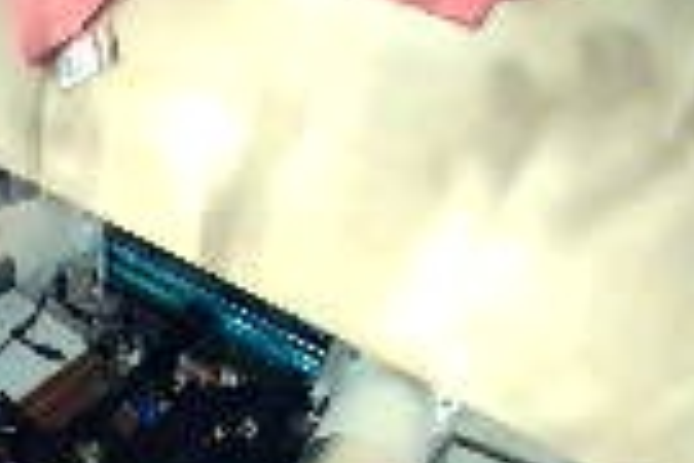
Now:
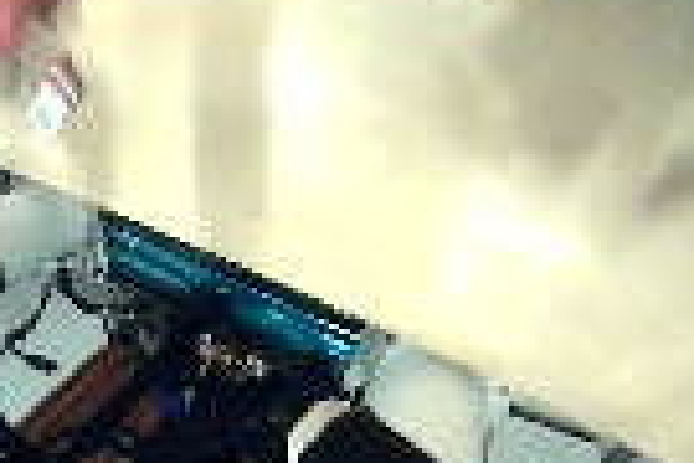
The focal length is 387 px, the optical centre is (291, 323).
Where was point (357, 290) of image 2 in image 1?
[327, 309]
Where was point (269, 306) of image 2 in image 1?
[247, 321]
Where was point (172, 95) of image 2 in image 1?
[191, 137]
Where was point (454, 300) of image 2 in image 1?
[405, 321]
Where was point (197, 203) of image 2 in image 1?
[201, 228]
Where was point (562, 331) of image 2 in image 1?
[491, 348]
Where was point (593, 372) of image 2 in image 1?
[518, 384]
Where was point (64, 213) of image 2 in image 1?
[72, 224]
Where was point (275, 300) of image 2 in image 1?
[252, 316]
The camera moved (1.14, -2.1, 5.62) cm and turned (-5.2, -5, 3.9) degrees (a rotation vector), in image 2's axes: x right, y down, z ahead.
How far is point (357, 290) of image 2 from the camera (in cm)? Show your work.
Match in image 1: (327, 309)
Lens distortion: small
Without the rotation = (327, 309) rotated by (5.2, 5, -3.9) degrees = (360, 270)
Shift in y = 270 - 290 = -20 px
Pixels from centre = 270 - 323 = -53 px
Depth = (focal length × move down - pixels from centre × move ahead) / shift = (387 × (-2.1) - (-53) × 5.62) / (-20) = (-812.7 - (-297.86)) / (-20) = -514.84 / (-20) = 25.7 cm
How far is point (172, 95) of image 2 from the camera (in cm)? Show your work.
Match in image 1: (191, 137)
Lens distortion: too large to triangulate
Depth by eye ≈ 23.1 cm
